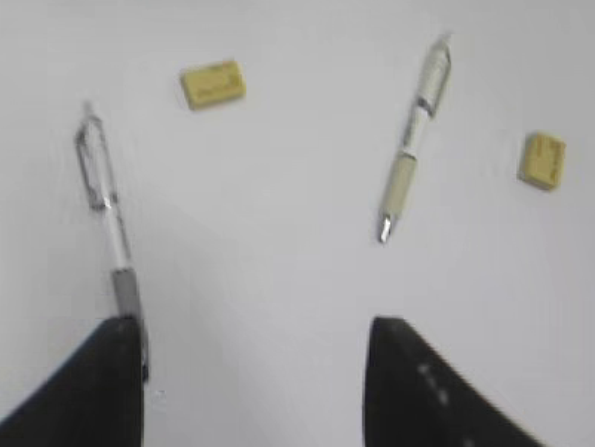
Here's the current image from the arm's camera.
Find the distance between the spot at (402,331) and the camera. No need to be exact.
11 centimetres
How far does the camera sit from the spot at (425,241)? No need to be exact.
43 centimetres
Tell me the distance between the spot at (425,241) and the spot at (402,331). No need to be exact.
32 centimetres
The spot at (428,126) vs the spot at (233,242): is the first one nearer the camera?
No
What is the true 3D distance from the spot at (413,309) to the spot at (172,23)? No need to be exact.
21 centimetres
